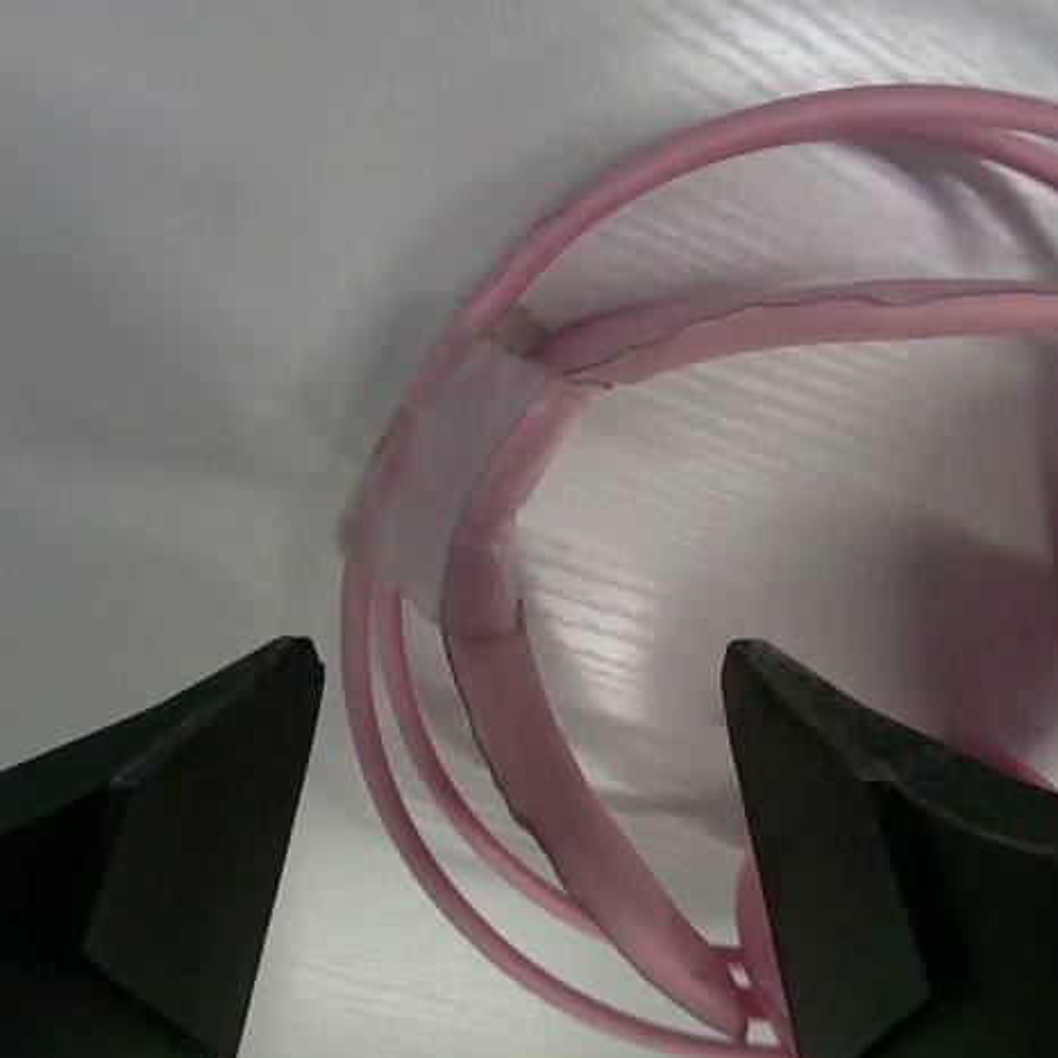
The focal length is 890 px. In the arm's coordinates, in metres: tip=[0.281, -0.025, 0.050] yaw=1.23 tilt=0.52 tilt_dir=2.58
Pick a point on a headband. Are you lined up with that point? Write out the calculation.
Headband: at (500, 591)
Going straight down, the gripper lands at: (516, 654)
Offset right in the image ≈ -0.002 m
Offset up in the image ≈ 0.015 m
Image right, in the arm's axes = (cos(yaw), sin(yaw)) = (cos(1.23), sin(1.23)) = (0.334, 0.942)
Image up, in the arm's axes = (-sin(yaw), cos(yaw)) = (-0.942, 0.334)
Move = offset right × image right + offset up × image up = -0.002 × (0.334, 0.942) + 0.015 × (-0.942, 0.334) = (-0.015, 0.003) m
New position = tip + move = (0.281, -0.025) + (-0.015, 0.003) = (0.266, -0.022) m
Length of the move = √((-0.015)² + 0.003²) = 0.015 m
Lined up (within 0.02 m)? 0.015 < 0.02, so yes
